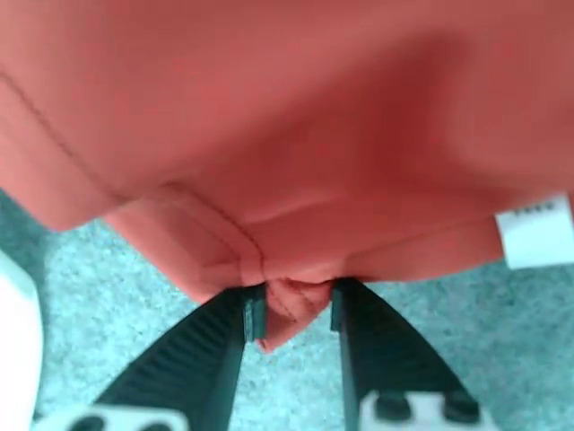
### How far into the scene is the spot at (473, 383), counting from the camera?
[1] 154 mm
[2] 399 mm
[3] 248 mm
1

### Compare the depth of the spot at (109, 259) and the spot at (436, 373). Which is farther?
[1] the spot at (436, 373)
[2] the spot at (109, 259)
2

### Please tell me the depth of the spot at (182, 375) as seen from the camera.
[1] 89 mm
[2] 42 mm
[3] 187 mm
1

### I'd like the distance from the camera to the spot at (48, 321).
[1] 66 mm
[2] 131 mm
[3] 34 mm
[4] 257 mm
2

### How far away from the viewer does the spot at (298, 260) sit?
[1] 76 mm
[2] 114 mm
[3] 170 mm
2

